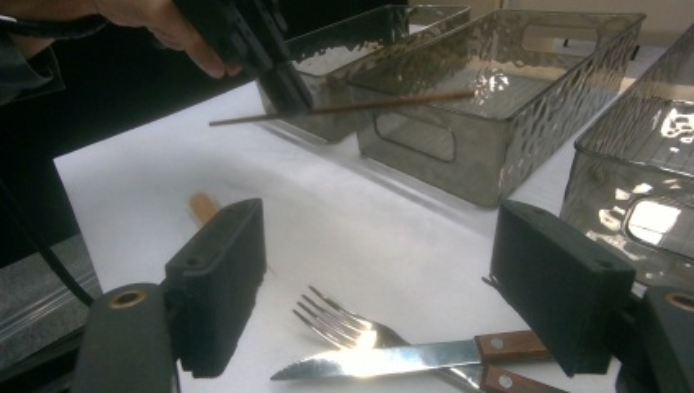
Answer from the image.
[request] Of point (480, 161) and point (521, 334), is the latter farther from the camera? Return a boolean.
[reply] false
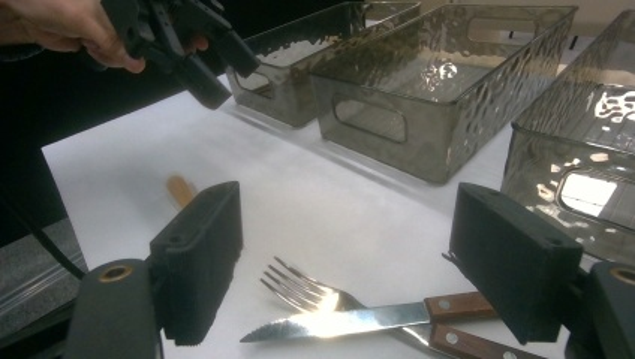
[request] Of point (116, 184) and point (210, 77), is the latter farther from the camera? Return a boolean.
[reply] false
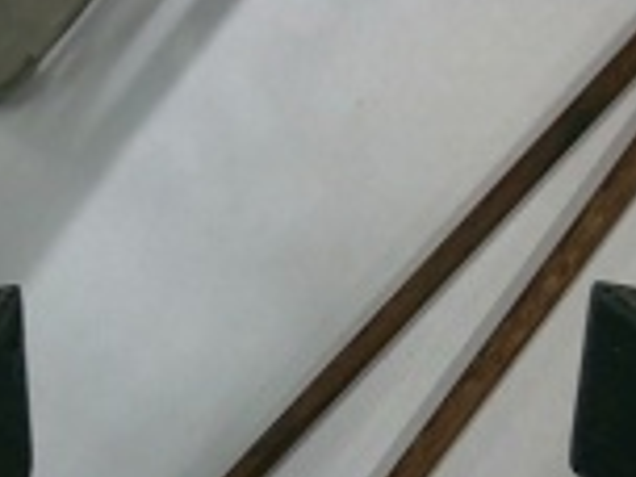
[request] Of point (617, 303) and point (73, 307), is the latter farther from the camera? Return a boolean.
[reply] true
